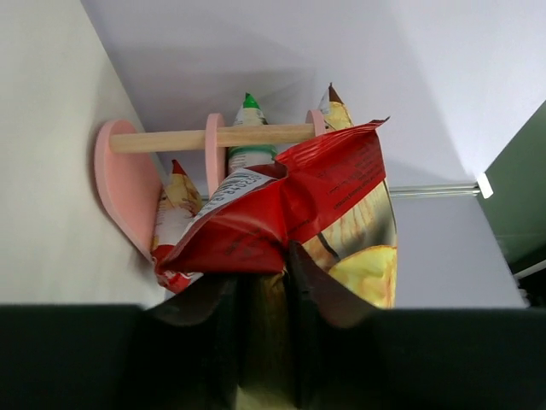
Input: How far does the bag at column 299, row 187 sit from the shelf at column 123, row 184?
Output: 48.0 centimeters.
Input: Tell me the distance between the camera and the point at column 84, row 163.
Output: 48.6 centimeters.
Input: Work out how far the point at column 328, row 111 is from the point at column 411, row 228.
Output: 53.5 centimeters.
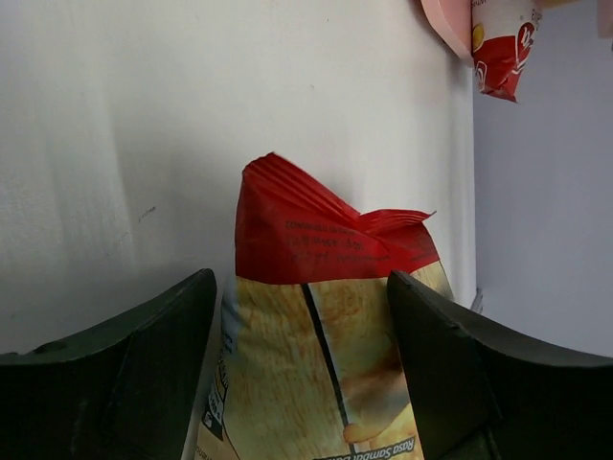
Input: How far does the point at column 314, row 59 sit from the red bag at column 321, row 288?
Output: 15.8 centimeters.
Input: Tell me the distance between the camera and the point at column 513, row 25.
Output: 47.7 centimeters.
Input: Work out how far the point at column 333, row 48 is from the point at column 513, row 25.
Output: 37.6 centimeters.
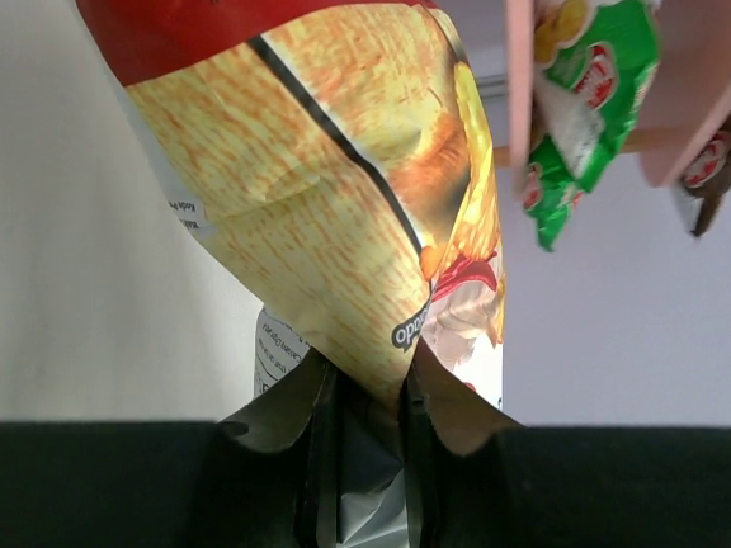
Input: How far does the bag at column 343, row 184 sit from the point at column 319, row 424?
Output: 4.4 centimeters.
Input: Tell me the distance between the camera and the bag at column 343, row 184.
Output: 9.6 centimeters.
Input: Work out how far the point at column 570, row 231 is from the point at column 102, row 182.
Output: 70.1 centimeters.
